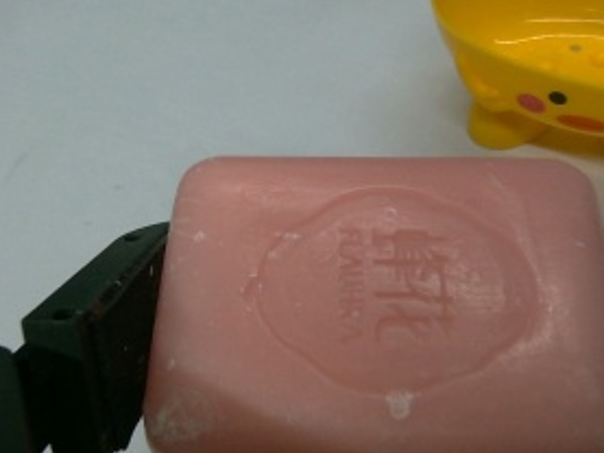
Query: How far away does the point at [393, 310] sit from the point where this was shot?
[A] 0.039 m [B] 0.133 m [C] 0.072 m [D] 0.245 m
Result: C
Query: Which one is less deep in the scene, the point at [592, 149] or the point at [310, 177]?
[A] the point at [310, 177] [B] the point at [592, 149]
Result: A
Query: Where along the depth axis is the point at [463, 329], counting from the camera?
[A] 0.071 m [B] 0.106 m [C] 0.047 m
Result: A
Query: Distance between the point at [528, 264] and the point at [393, 310] please
[A] 0.045 m [B] 0.085 m [C] 0.161 m [D] 0.024 m
Result: D
Query: What's the z-distance of the point at [238, 451] from the camera?
[A] 0.069 m [B] 0.037 m
Result: A
Query: In this image, is the point at [528, 264] over 0.06 m away from the camera?
[A] Yes [B] No
Result: A
Query: The point at [533, 218] is how far from the camera?
[A] 0.023 m [B] 0.013 m [C] 0.042 m [D] 0.077 m
Result: D
Query: dist the point at [238, 451] to the point at [592, 149]?
[A] 0.183 m [B] 0.274 m
Result: A
